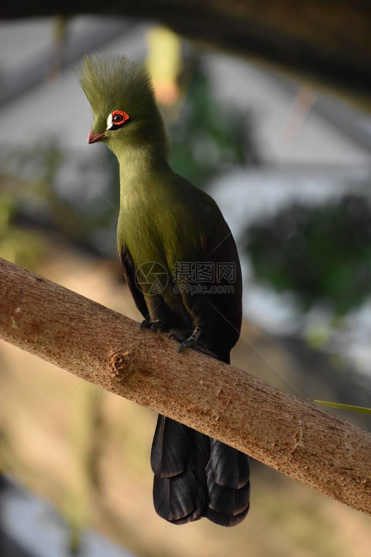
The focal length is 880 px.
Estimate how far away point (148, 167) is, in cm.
71.2
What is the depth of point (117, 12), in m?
1.090
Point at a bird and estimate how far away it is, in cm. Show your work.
Position in the image: (171, 281)
Opposite edges: (124, 57), (221, 525)
Span in the image = √((221 − 124)² + (525 − 57)²) = 478 px
Actual span ≈ 41.0 cm
Distance from the camera = focal length × actual span / span in the image = 880 × 41.0 / 478 = 75.5 cm
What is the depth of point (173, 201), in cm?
72.8
